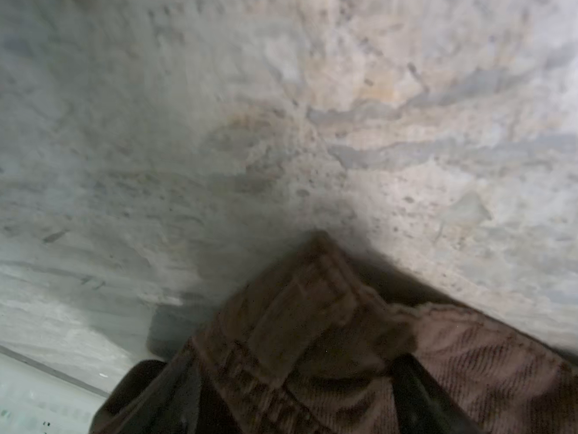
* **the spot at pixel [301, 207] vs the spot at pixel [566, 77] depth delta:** 0.029 m
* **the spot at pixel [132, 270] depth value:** 0.110 m
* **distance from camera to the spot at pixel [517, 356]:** 0.093 m
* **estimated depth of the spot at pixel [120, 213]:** 0.086 m
